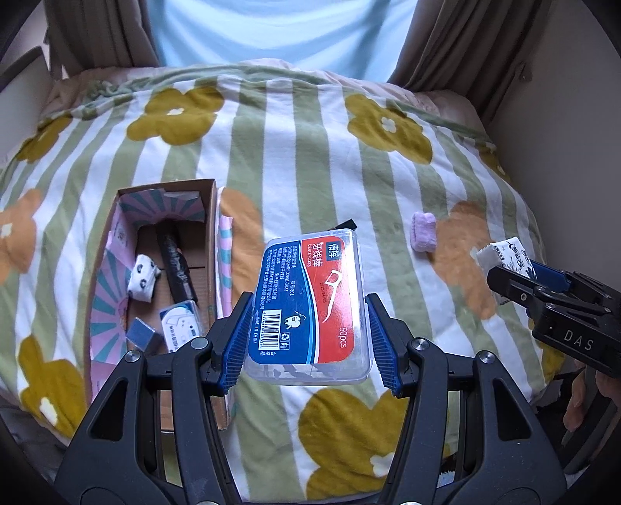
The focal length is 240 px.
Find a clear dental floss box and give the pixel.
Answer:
[311, 299]

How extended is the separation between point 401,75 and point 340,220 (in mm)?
756

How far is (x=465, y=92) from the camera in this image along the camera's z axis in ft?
2.566

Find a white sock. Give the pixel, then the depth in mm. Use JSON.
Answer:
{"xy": [144, 278], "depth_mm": 282}

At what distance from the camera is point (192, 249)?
35.3 cm

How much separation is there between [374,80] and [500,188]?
76.0cm

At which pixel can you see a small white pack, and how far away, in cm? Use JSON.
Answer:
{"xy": [508, 258], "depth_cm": 13.5}

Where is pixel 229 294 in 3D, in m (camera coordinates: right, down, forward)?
(-0.117, 0.080, 0.328)

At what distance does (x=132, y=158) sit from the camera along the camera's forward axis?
1.261 feet

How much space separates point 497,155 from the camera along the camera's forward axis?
76.2 centimetres

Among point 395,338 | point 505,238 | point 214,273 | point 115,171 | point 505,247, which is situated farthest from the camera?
point 505,238

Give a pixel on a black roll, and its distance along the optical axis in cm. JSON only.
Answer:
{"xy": [175, 264], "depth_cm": 31.8}

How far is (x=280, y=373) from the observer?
0.092 metres

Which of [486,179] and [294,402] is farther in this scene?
[486,179]

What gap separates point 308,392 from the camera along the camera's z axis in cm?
27.7

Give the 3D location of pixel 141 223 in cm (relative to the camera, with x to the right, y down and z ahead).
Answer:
(-29.3, -2.7, 34.0)

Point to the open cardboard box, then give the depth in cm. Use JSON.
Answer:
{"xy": [209, 240], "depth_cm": 26.7}

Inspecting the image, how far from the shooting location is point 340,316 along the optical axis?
10.1 cm

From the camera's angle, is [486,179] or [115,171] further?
[486,179]

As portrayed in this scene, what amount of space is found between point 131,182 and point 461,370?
0.538 metres

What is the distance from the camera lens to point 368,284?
395mm

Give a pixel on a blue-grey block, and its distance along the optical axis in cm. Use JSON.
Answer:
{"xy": [142, 334], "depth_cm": 24.1}

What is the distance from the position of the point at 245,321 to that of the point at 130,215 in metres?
0.347
